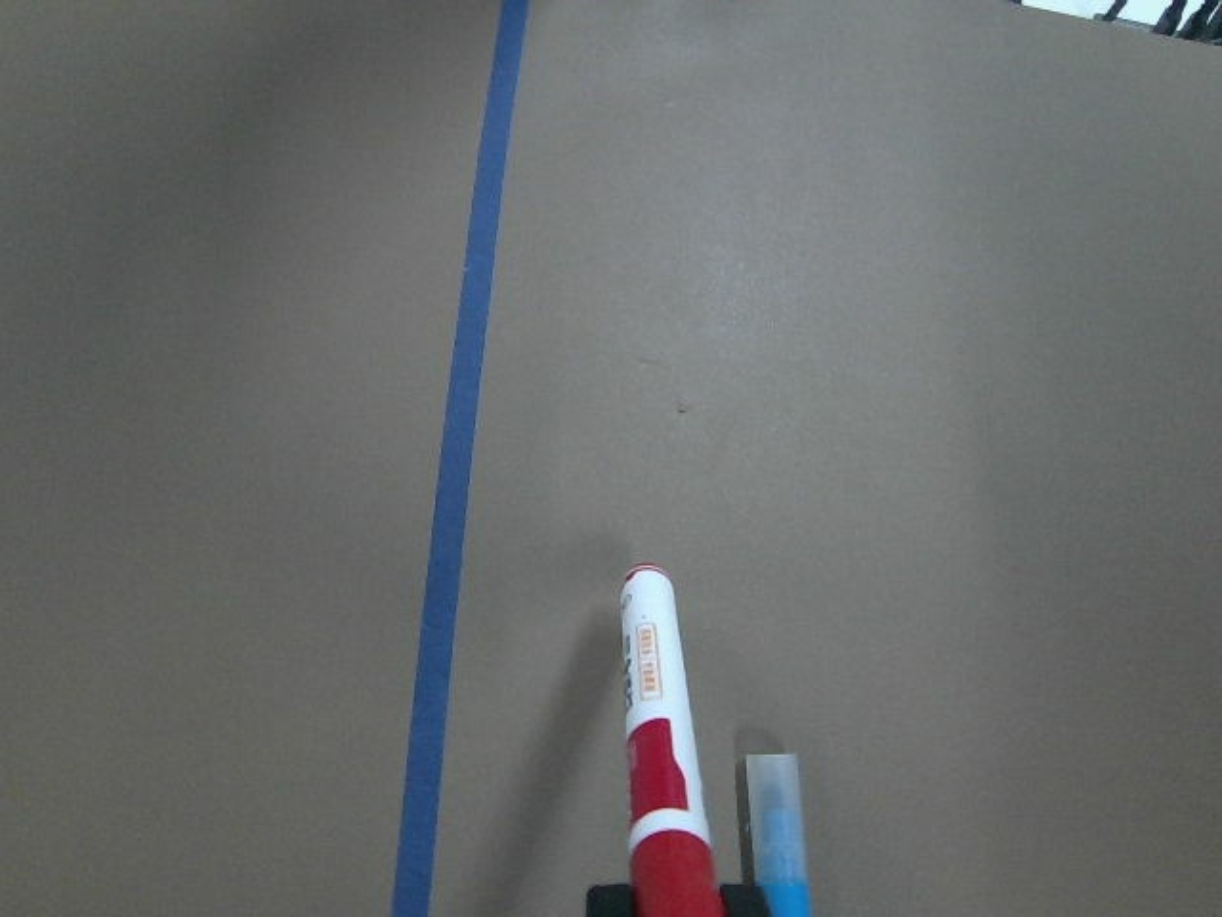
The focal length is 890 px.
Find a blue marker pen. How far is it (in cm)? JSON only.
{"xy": [774, 797], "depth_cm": 26.1}
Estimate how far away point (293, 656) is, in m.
0.260
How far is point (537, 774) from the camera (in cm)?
26.1
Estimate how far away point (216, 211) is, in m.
0.300
